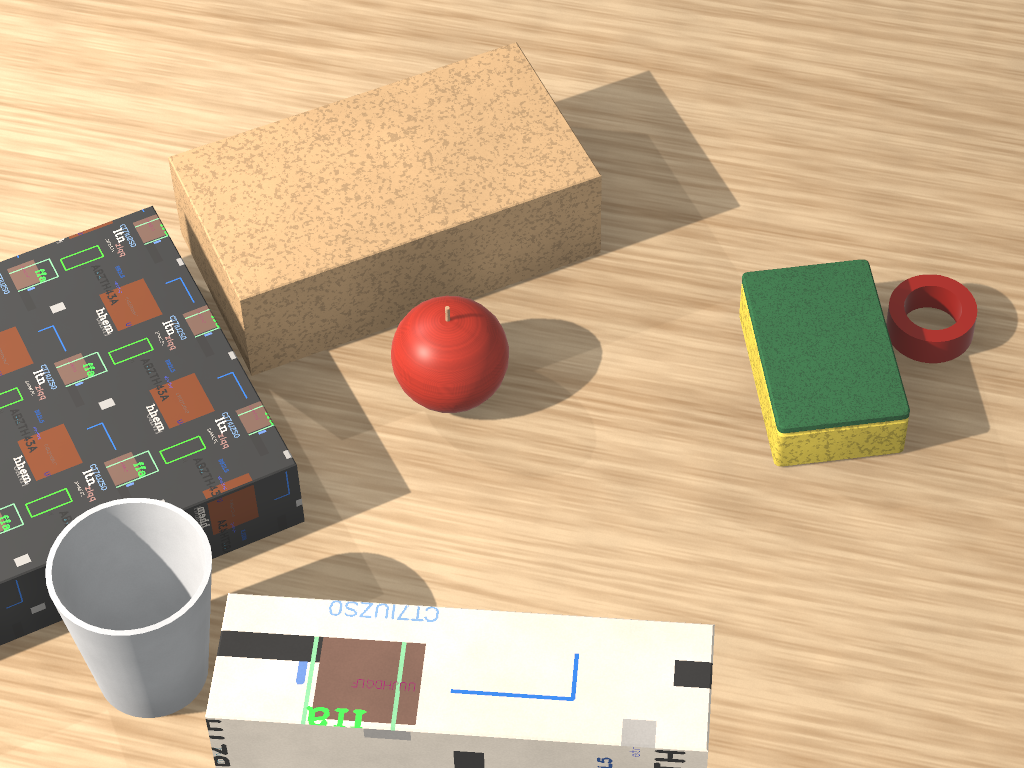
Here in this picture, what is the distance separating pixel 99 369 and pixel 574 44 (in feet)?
1.291

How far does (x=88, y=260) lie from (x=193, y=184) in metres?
0.072

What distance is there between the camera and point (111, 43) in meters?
1.664

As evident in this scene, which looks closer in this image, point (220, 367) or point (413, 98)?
point (220, 367)

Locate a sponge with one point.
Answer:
(823, 363)

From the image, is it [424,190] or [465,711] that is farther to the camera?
[424,190]

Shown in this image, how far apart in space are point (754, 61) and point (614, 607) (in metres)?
0.407

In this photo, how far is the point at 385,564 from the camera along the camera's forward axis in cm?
142.0

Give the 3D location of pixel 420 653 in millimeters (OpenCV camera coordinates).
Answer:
(-36, 105, 1047)

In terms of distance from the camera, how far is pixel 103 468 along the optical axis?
1397 mm

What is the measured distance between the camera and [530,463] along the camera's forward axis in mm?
1459

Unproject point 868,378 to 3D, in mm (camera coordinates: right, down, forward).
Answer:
(191, -3, 1444)

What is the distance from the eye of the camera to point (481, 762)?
1.040 meters

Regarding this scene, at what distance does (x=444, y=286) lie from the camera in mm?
1513

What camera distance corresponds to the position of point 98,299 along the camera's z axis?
1468 mm

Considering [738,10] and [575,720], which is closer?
[575,720]

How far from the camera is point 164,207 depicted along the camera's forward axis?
157.9 centimetres

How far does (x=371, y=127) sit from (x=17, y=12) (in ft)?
0.959
